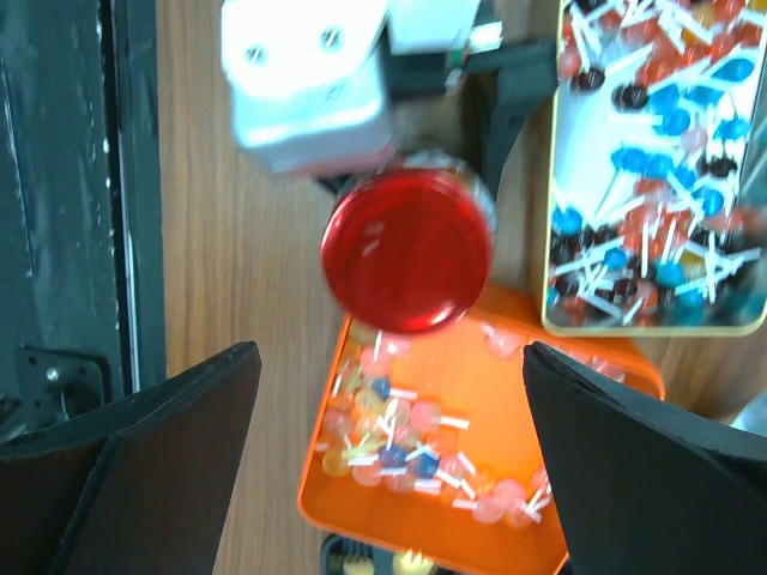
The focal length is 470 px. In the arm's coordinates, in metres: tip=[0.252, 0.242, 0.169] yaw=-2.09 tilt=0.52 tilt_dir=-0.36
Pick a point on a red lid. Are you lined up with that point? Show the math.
Red lid: at (409, 238)
Spot straight below the gripper: (396, 317)
Offset right in the picture ≈ 0.005 m
Offset up in the picture ≈ 0.029 m
Picture right, in the arm's axes = (cos(yaw), sin(yaw)) = (cos(-2.09), sin(-2.09)) = (-0.496, -0.868)
Picture up, in the arm's axes = (-sin(yaw), cos(yaw)) = (0.868, -0.496)
Move = offset right · picture right + offset up · picture up = 0.005 · (-0.496, -0.868) + 0.029 · (0.868, -0.496) = (0.023, -0.019) m
Target = tip + move = (0.252, 0.242) + (0.023, -0.019) = (0.275, 0.223) m
Distance to move = √(0.023² + (-0.019)²) = 0.030 m
Lined up (within 0.02 m)? 0.030 ≥ 0.02, so no
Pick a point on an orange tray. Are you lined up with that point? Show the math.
Orange tray: at (448, 365)
Spot straight below the gripper: (396, 317)
Offset right in the picture ≈ 0.026 m
Offset up in the picture ≈ -0.094 m
Picture right, in the arm's axes = (cos(yaw), sin(yaw)) = (cos(-2.09), sin(-2.09)) = (-0.496, -0.868)
Picture up, in the arm's axes = (-sin(yaw), cos(yaw)) = (0.868, -0.496)
Move = offset right · picture right + offset up · picture up = 0.026 · (-0.496, -0.868) + (-0.094) · (0.868, -0.496) = (-0.094, 0.024) m
Target = tip + move = (0.252, 0.242) + (-0.094, 0.024) = (0.158, 0.266) m
Distance to move = √((-0.094)² + 0.024²) = 0.097 m
Lined up (within 0.02 m)? 0.097 ≥ 0.02, so no
